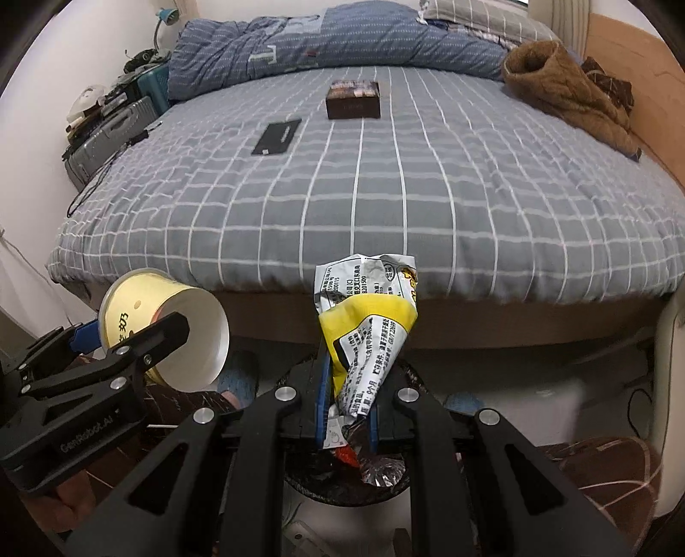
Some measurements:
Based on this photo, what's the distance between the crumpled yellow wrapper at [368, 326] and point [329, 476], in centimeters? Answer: About 44.9 cm.
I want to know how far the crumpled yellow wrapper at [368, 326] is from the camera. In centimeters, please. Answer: About 9.6 cm.
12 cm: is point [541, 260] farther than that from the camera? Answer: Yep.
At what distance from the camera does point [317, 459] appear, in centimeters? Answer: About 43.8 cm.
